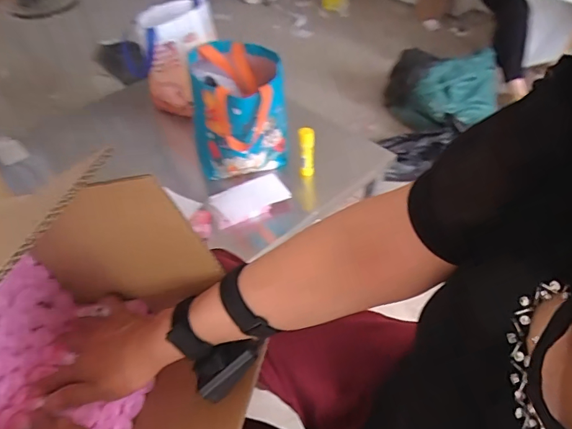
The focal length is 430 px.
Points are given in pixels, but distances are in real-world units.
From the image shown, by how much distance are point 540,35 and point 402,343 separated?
2082mm

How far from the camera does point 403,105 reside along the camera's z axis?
1930 mm

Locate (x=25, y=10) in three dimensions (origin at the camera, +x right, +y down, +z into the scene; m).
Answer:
(-1.355, -1.056, 2.262)

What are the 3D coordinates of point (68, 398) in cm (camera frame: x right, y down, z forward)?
(-22.5, 19.1, 43.8)

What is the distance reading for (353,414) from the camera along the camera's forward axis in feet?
1.728

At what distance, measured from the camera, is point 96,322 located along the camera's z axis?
51.8 centimetres

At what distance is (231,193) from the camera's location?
3.138ft

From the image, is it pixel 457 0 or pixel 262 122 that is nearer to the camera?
pixel 262 122

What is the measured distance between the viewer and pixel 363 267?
13.99 inches

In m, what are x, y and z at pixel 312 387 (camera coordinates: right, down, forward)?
(0.034, 0.219, 0.540)

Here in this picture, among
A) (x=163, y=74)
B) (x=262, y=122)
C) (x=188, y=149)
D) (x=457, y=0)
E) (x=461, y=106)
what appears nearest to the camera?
(x=262, y=122)

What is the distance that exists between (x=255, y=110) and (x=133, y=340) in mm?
575

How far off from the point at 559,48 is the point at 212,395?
239.3cm

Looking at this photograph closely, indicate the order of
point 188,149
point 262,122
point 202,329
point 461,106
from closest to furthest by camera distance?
point 202,329 → point 262,122 → point 188,149 → point 461,106

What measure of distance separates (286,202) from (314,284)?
0.584 metres

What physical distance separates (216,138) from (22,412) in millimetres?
630

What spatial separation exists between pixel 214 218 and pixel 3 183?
65.6cm

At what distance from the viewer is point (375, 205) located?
362 mm

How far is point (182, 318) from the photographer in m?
0.403

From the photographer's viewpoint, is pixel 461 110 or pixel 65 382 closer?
pixel 65 382

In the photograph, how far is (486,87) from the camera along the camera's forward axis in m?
1.848

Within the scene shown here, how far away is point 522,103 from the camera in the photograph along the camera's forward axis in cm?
30.6
